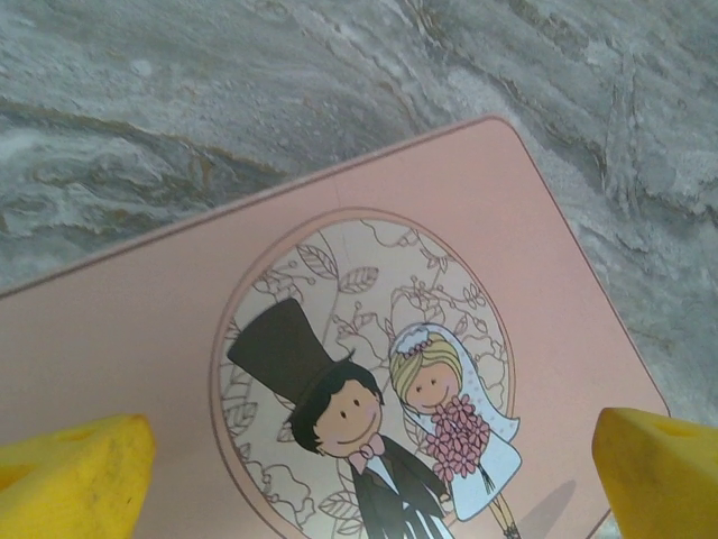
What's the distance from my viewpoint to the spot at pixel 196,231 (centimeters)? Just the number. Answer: 14.0
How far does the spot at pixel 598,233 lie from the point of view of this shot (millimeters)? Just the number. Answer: 355
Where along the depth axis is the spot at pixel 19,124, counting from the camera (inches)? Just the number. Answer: 8.0
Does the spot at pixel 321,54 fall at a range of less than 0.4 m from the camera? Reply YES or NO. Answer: YES.
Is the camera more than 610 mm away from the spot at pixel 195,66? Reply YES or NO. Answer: NO.
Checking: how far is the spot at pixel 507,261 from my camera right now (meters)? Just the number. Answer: 0.191
